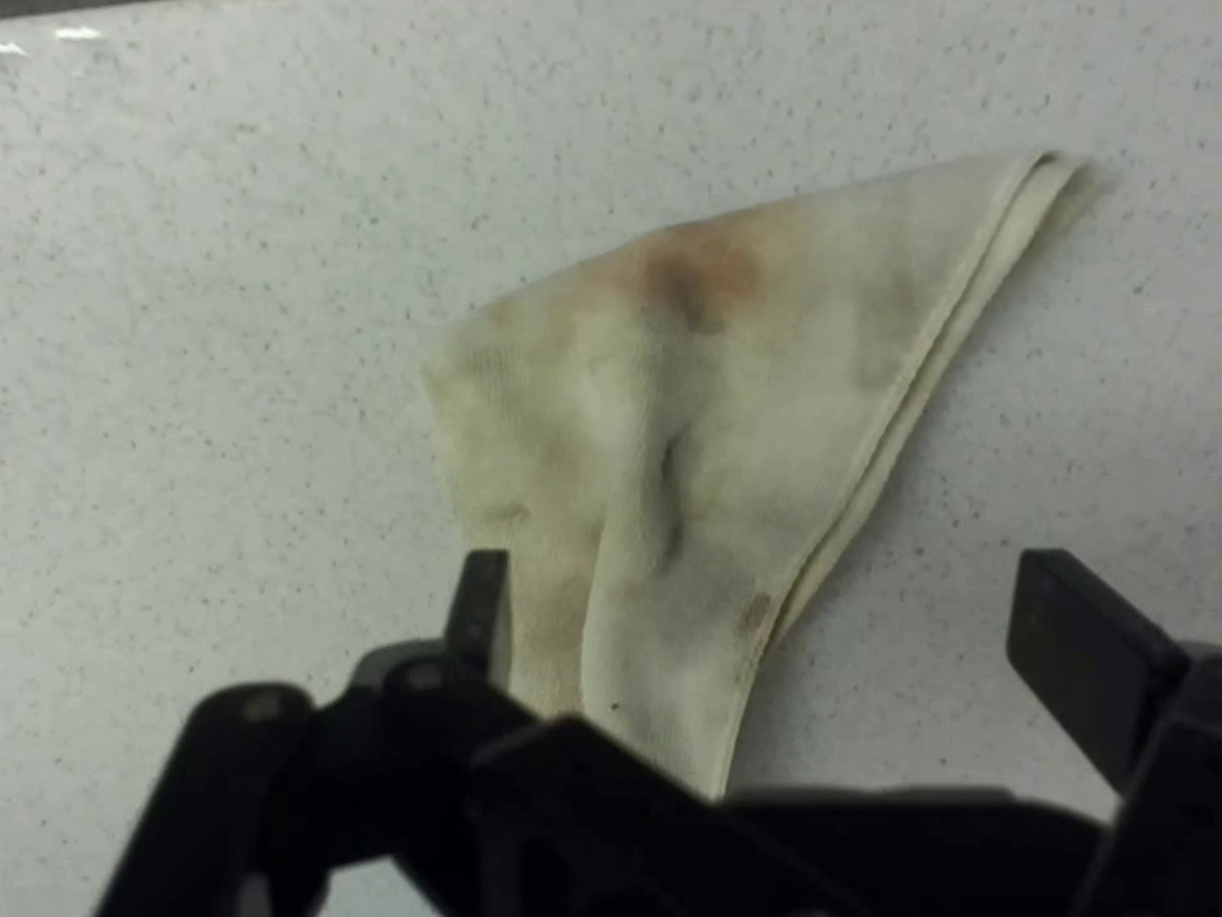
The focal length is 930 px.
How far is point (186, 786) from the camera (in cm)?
9.5
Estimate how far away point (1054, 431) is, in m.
0.298
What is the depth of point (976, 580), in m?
0.315
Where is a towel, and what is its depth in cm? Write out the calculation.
Position in the image: (682, 390)
Endpoints: (536, 282), (883, 480)
Span in pixels = √((883 - 536)² + (480 - 282)²) = 400 px
Actual span ≈ 13.0 cm
Depth = focal length × actual span / span in pixels = 930 × 13.0 / 400 = 30.2 cm
